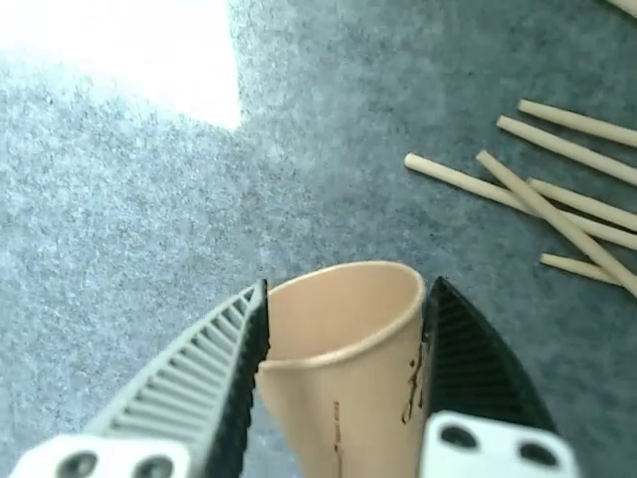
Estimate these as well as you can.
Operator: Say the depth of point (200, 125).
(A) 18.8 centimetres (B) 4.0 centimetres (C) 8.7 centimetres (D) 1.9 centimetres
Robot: A
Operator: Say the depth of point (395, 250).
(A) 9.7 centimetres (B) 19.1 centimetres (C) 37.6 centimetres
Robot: B
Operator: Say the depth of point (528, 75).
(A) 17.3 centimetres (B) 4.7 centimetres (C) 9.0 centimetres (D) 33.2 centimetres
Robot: A
